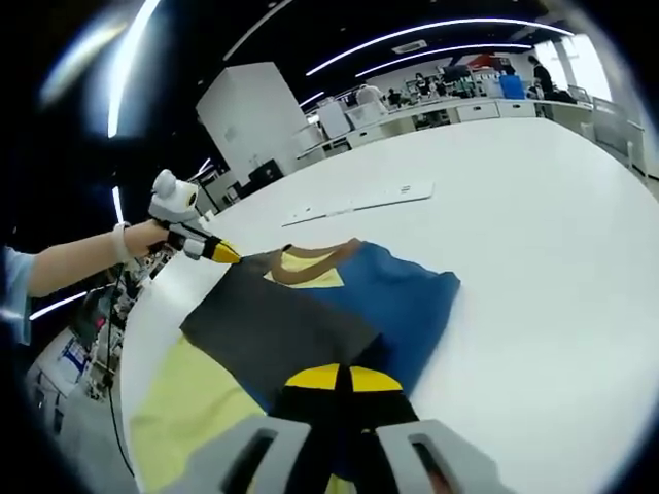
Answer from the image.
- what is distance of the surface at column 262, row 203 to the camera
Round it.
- 80 cm
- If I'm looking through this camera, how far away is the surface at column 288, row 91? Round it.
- 257 cm
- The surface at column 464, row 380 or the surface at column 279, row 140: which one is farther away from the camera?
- the surface at column 279, row 140
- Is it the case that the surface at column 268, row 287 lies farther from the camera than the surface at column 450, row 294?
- yes
